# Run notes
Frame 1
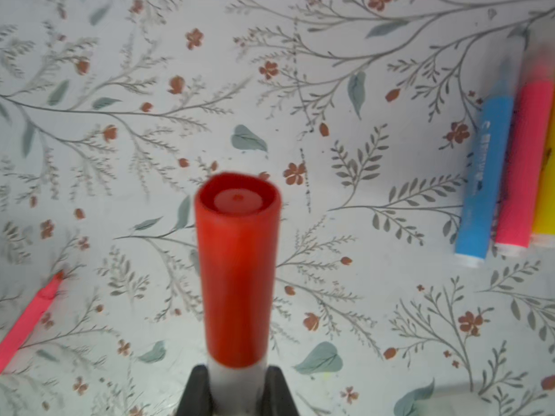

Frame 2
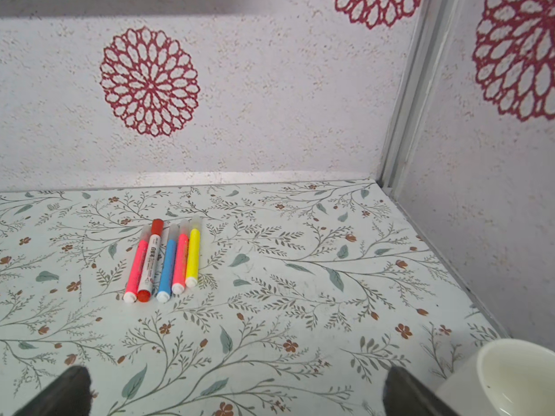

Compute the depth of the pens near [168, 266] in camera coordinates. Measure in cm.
37.8 cm
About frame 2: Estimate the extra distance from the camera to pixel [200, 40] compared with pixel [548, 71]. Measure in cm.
11.0 cm
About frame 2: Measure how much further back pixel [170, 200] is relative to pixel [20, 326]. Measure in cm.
22.0 cm
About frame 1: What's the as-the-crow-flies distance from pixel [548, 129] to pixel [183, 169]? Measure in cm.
24.1 cm
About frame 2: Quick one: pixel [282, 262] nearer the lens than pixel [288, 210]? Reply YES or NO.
YES
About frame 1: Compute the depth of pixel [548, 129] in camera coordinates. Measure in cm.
20.2 cm
